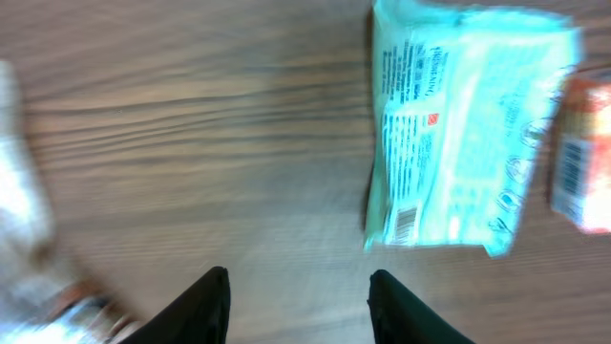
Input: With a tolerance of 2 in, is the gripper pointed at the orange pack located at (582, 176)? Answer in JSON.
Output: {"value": false}
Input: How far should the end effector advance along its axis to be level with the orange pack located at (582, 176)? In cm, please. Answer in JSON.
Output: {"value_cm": 5.8}
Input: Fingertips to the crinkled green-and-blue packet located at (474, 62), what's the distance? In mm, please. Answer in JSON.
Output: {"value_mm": 102}
